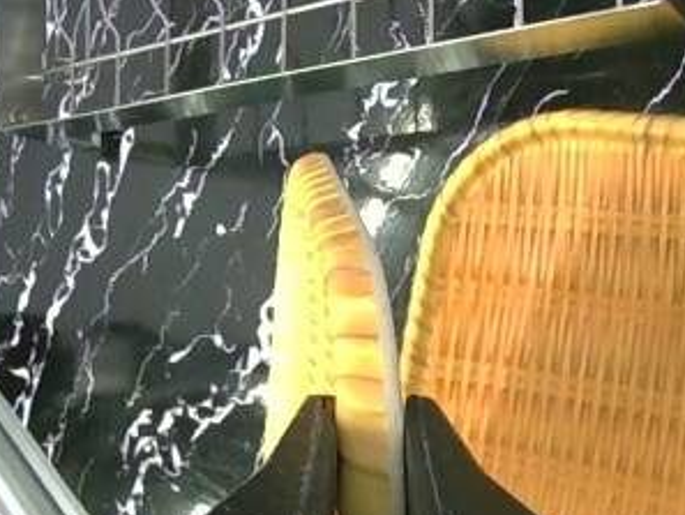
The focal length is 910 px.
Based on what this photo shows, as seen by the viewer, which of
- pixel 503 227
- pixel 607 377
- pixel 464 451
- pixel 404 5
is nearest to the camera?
pixel 464 451

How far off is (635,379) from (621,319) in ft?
0.071

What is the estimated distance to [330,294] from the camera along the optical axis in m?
0.145

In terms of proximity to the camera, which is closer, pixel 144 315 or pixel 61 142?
pixel 144 315

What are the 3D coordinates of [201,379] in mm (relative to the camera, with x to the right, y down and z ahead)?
(-74, 65, 481)

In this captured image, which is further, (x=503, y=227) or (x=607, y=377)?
(x=503, y=227)

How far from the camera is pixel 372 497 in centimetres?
11.9

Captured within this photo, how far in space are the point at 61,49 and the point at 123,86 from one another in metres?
0.072

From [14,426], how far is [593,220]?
1.380 ft

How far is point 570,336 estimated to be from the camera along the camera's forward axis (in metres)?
0.326

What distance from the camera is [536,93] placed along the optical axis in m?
0.371

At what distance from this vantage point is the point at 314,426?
12.4cm

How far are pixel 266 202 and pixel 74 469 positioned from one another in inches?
8.49

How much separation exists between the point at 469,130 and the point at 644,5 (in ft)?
0.431

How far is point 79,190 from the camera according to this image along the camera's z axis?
56.2 cm

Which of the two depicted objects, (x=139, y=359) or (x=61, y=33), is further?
(x=61, y=33)

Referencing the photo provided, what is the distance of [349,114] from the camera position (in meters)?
0.431

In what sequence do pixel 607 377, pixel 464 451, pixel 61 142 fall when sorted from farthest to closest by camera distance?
pixel 61 142, pixel 607 377, pixel 464 451

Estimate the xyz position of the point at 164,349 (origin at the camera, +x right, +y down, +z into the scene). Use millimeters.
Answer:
(-98, 51, 502)

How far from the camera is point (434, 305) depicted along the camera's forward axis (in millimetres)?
356

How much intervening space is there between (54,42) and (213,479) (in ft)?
0.991

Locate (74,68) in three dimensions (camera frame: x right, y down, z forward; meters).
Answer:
(-0.165, -0.117, 0.572)

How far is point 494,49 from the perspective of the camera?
30.6 centimetres
